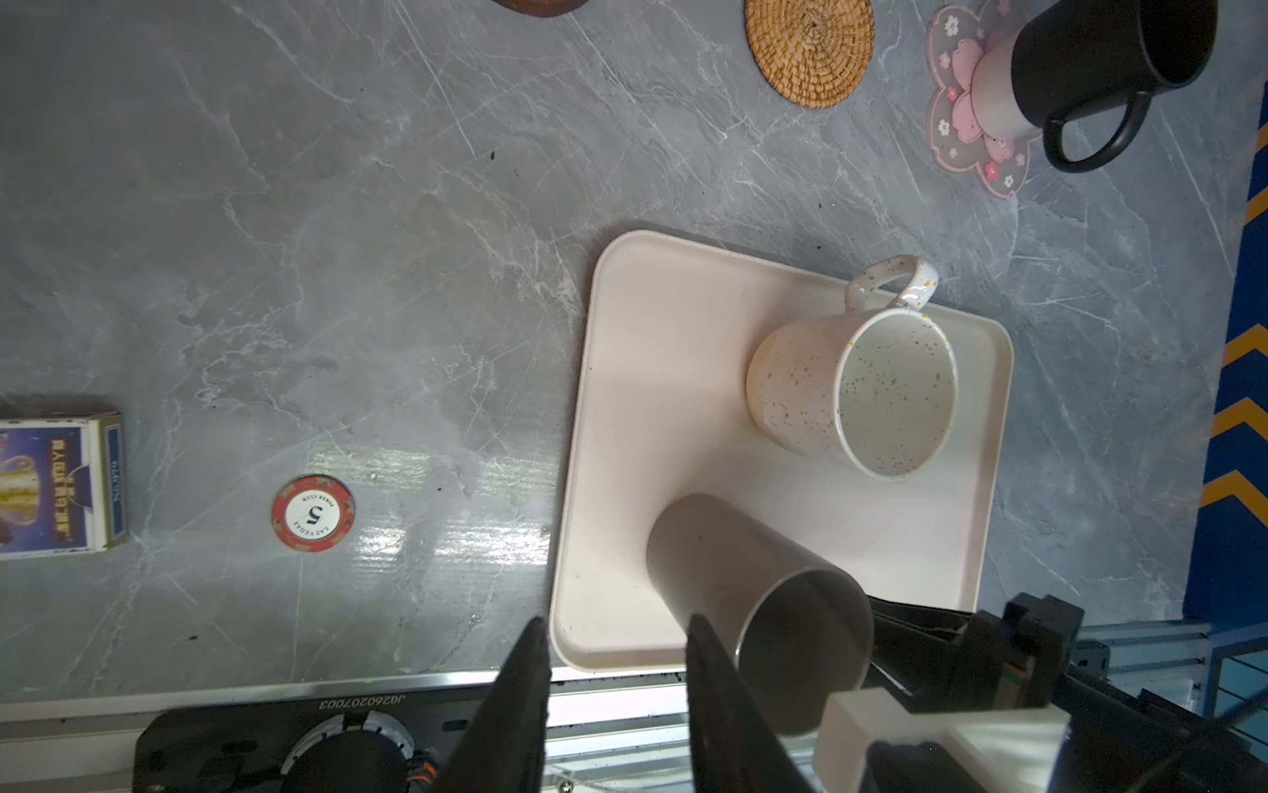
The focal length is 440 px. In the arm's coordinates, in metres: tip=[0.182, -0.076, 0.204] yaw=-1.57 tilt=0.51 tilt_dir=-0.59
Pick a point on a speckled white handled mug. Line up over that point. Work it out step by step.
Speckled white handled mug: pixel (878, 381)
Where the gripper would land: (520, 460)
Error right in the image ≈ 0.226 m
Error up in the image ≈ 0.045 m
Image right, in the arm's axes = (cos(yaw), sin(yaw)) = (cos(-1.57), sin(-1.57)) = (0.001, -1.000)
Image up, in the arm's axes = (-sin(yaw), cos(yaw)) = (1.000, 0.001)
Move = error right · image right + error up · image up = 0.226 · (0.001, -1.000) + 0.045 · (1.000, 0.001) = (0.045, -0.226) m
New position = tip + move = (0.182, -0.076) + (0.045, -0.226) = (0.227, -0.302) m
Length of the move = √(0.045² + (-0.226)²) = 0.230 m
Lined up already (within 0.02 m)? 0.230 ≥ 0.02, so no
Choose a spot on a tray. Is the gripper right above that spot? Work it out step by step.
Tray: pixel (689, 304)
Where the gripper would land: (520, 460)
Error right in the image ≈ 0.114 m
Error up in the image ≈ 0.095 m
Image right, in the arm's axes = (cos(yaw), sin(yaw)) = (cos(-1.57), sin(-1.57)) = (0.001, -1.000)
Image up, in the arm's axes = (-sin(yaw), cos(yaw)) = (1.000, 0.001)
Move = error right · image right + error up · image up = 0.114 · (0.001, -1.000) + 0.095 · (1.000, 0.001) = (0.095, -0.114) m
New position = tip + move = (0.182, -0.076) + (0.095, -0.114) = (0.277, -0.190) m
Length of the move = √(0.095² + (-0.114)²) = 0.148 m
Lined up (within 0.02 m)? 0.148 ≥ 0.02, so no
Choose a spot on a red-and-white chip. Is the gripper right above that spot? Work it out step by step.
Red-and-white chip: pixel (314, 510)
Where the gripper would land: (520, 460)
Error right in the image ≈ -0.112 m
Error up in the image ≈ -0.019 m
Image right, in the arm's axes = (cos(yaw), sin(yaw)) = (cos(-1.57), sin(-1.57)) = (0.001, -1.000)
Image up, in the arm's axes = (-sin(yaw), cos(yaw)) = (1.000, 0.001)
Move = error right · image right + error up · image up = -0.112 · (0.001, -1.000) + (-0.019) · (1.000, 0.001) = (-0.019, 0.112) m
New position = tip + move = (0.182, -0.076) + (-0.019, 0.112) = (0.163, 0.036) m
Length of the move = √((-0.019)² + 0.112²) = 0.114 m
Lined up (within 0.02 m)? 0.114 ≥ 0.02, so no
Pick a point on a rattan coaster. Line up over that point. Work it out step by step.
Rattan coaster: pixel (808, 37)
Where the gripper would land: (520, 460)
Error right in the image ≈ 0.204 m
Error up in the image ≈ 0.274 m
Image right, in the arm's axes = (cos(yaw), sin(yaw)) = (cos(-1.57), sin(-1.57)) = (0.001, -1.000)
Image up, in the arm's axes = (-sin(yaw), cos(yaw)) = (1.000, 0.001)
Move = error right · image right + error up · image up = 0.204 · (0.001, -1.000) + 0.274 · (1.000, 0.001) = (0.274, -0.204) m
New position = tip + move = (0.182, -0.076) + (0.274, -0.204) = (0.456, -0.280) m
Length of the move = √(0.274² + (-0.204)²) = 0.342 m
Lined up already (within 0.02 m)? 0.342 ≥ 0.02, so no
